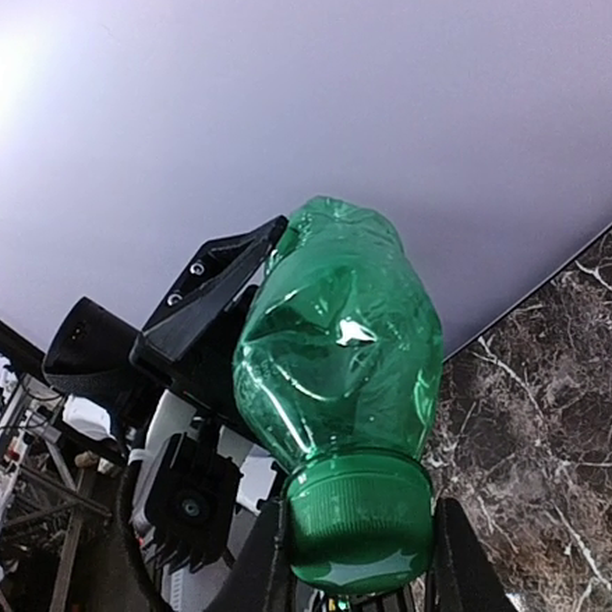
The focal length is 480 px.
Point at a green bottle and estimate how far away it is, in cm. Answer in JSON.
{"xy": [338, 357], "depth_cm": 10.6}
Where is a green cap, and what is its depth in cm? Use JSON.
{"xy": [360, 506], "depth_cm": 8.0}
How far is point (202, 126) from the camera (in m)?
0.472
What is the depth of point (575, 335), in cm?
50.8
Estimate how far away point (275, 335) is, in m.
0.114
